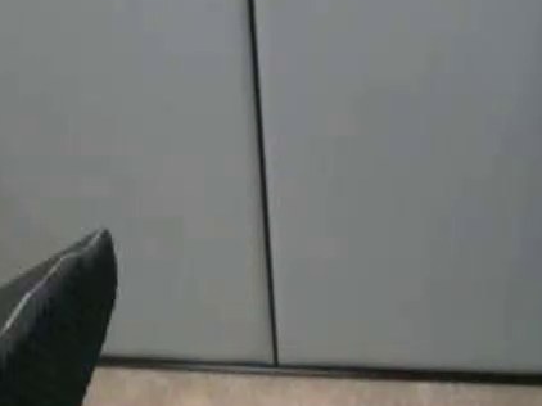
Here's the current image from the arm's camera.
Question: please estimate depth for point (288, 77)
Report lengths in inches.
Answer: 29.7 in

Question: Quick one: depth of point (143, 370)? Report lengths in inches.
Answer: 36.7 in

Question: point (347, 32) vs point (263, 278), which is further away
Answer: Point (263, 278)

Question: What depth would a depth sensor at the camera report for point (242, 168)? Report lengths in inches.
Answer: 31.7 in

